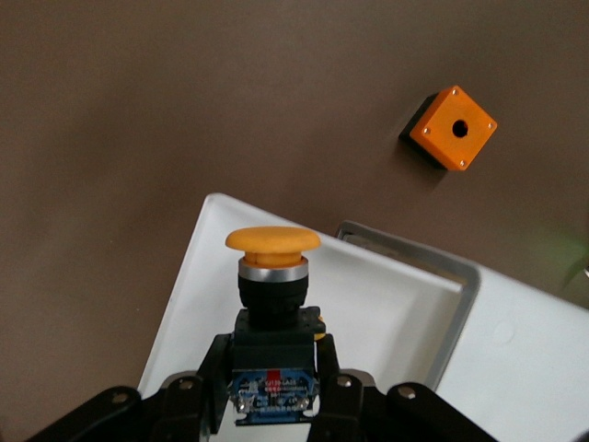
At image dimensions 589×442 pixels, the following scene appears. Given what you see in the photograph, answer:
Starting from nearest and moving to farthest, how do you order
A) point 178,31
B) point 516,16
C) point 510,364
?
1. point 510,364
2. point 178,31
3. point 516,16

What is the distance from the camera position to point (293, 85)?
0.455m

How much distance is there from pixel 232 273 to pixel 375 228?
11.47 inches

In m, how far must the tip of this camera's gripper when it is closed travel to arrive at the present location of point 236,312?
0.105

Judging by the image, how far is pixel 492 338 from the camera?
220 millimetres

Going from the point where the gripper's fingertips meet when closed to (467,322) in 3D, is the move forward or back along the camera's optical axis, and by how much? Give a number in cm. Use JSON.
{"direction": "forward", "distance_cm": 5.1}

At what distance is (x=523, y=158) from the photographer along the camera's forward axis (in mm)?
523

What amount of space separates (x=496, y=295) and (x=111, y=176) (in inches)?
16.73

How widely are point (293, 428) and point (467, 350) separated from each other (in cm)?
15.3

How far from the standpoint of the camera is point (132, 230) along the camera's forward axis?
44.9 centimetres

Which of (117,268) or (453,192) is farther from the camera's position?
(453,192)

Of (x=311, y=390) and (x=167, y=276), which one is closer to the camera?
(x=311, y=390)

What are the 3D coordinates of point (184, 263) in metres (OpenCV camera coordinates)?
(-0.079, 0.029, 0.249)

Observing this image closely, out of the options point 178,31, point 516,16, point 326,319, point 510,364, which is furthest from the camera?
point 516,16

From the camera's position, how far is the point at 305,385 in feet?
0.463

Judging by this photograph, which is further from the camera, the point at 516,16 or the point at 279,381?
the point at 516,16

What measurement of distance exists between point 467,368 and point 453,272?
0.061m

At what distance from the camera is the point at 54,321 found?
45.0 cm

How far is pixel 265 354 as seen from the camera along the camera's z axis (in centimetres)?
13.8

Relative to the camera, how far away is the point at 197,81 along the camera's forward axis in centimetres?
43.6

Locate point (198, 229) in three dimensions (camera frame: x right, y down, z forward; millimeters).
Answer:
(-68, 5, 248)

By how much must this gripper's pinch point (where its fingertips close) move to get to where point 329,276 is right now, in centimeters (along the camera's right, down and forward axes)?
(3.6, -1.8, 10.8)

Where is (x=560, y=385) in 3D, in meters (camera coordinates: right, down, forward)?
(0.177, 0.109, 0.236)

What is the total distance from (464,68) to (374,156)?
175mm

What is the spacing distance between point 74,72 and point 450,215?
523 millimetres

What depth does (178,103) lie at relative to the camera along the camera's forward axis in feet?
1.430

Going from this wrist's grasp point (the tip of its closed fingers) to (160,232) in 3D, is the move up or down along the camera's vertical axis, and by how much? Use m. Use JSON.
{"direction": "up", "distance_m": 0.047}
